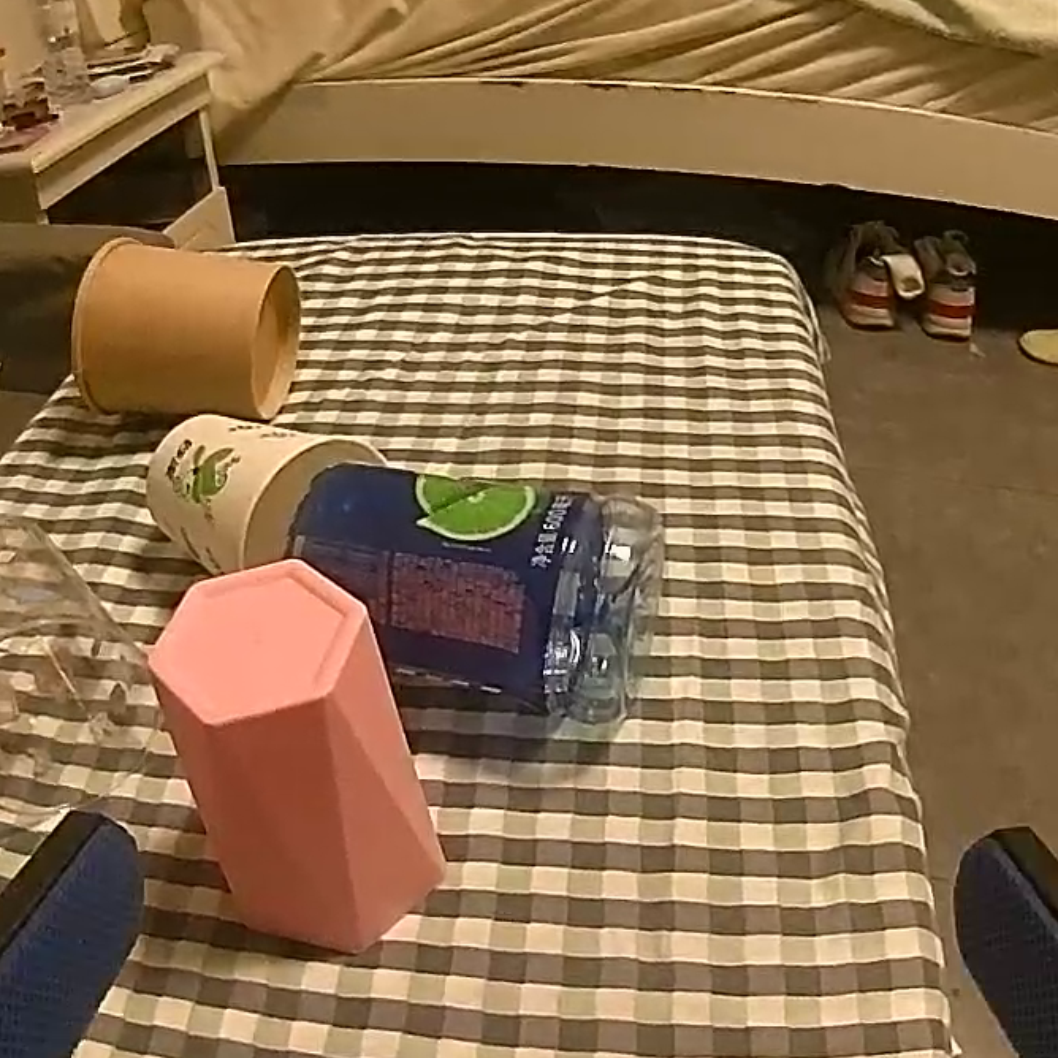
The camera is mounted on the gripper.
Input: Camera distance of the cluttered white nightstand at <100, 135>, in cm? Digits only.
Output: 110.6
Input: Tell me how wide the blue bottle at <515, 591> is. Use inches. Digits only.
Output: 2.4
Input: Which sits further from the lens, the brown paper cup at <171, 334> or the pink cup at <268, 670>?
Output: brown paper cup
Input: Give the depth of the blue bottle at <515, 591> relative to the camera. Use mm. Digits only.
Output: 275
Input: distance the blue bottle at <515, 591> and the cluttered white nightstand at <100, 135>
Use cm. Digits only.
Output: 115.7
